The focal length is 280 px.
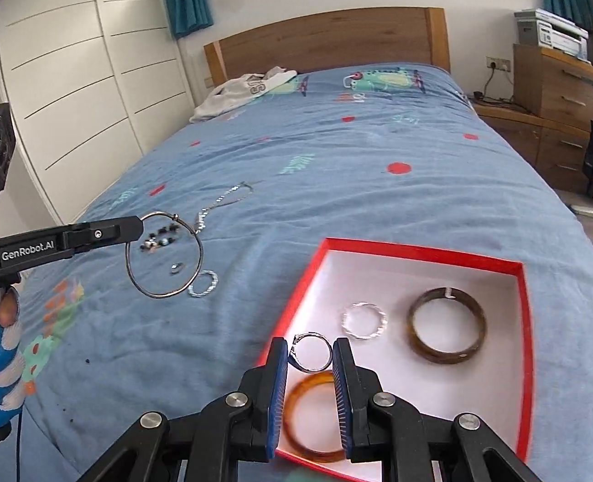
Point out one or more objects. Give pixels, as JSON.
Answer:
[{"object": "amber bangle", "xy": [310, 418]}, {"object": "small silver ring", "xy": [312, 351]}, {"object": "dark brown bangle", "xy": [447, 326]}, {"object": "twisted silver bangle", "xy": [365, 321]}, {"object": "thin wire bangle", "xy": [165, 254]}]

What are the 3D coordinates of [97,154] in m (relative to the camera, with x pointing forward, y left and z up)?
(1.178, 1.060, 0.494)

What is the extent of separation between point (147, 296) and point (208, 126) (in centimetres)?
104.1

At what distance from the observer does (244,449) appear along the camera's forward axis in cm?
5.9

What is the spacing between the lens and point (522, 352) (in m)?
0.150

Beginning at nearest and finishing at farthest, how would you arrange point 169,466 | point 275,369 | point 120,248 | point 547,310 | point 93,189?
point 169,466
point 275,369
point 547,310
point 120,248
point 93,189

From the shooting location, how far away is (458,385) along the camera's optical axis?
0.555 ft

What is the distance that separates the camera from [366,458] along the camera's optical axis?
0.058 m

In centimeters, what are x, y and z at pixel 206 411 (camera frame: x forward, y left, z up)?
(6.7, 2.7, -4.8)

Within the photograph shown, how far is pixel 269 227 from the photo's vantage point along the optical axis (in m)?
0.380

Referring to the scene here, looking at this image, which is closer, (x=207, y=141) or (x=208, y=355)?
(x=208, y=355)

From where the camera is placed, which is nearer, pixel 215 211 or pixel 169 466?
pixel 169 466

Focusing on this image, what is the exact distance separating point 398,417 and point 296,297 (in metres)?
0.180

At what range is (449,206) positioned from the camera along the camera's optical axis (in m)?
0.340

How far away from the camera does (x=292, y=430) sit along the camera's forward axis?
0.174 meters

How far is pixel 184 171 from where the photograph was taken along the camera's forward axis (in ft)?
2.226

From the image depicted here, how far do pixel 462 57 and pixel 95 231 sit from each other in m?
1.918

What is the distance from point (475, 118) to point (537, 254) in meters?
0.752
